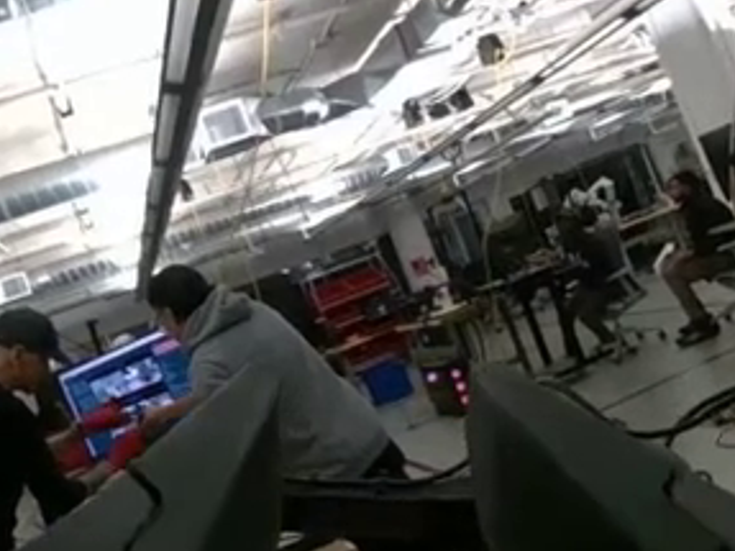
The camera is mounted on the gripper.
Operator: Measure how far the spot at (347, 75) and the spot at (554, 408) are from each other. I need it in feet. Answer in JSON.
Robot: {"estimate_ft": 19.8}
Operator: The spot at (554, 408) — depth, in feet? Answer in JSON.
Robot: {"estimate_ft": 0.3}
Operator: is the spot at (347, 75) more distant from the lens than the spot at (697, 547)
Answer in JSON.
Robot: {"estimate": true}
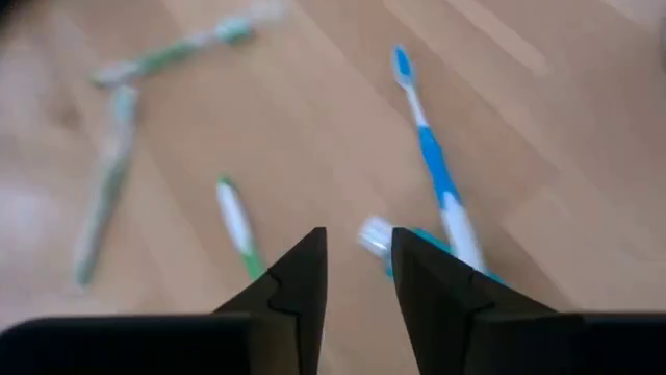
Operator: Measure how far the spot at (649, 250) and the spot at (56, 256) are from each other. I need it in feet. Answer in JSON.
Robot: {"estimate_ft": 1.5}
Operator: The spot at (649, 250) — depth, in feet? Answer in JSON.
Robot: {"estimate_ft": 0.6}
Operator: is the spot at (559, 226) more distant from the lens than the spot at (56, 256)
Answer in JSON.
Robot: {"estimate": false}
